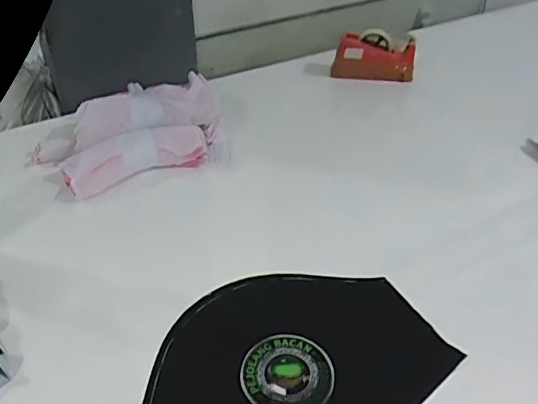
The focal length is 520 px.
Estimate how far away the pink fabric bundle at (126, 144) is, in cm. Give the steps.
Edge pixels: (34, 162), (219, 107)
Real size ≈ 39.0 cm
Apparent size = sqrt((219 - 34)^2 + (162 - 107)^2) = 193 px
Depth = focal length * real size / apparent size = 520 * 39.0 / 193 = 105.1 cm
